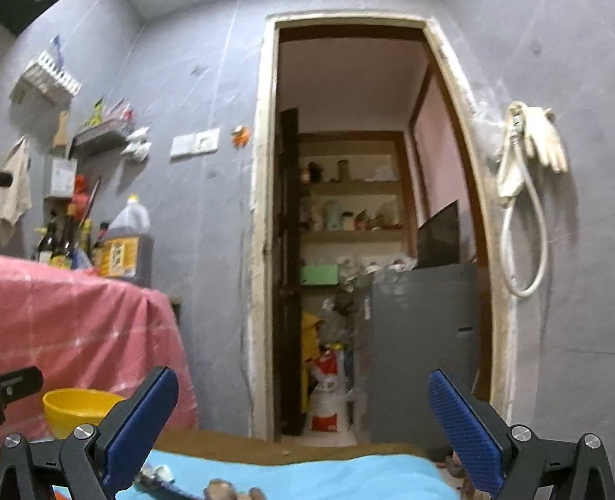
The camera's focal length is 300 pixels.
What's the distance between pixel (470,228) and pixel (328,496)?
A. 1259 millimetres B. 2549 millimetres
A
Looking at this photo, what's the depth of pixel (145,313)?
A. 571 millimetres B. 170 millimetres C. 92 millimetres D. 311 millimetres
A
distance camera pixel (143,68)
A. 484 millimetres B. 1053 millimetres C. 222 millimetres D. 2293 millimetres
B
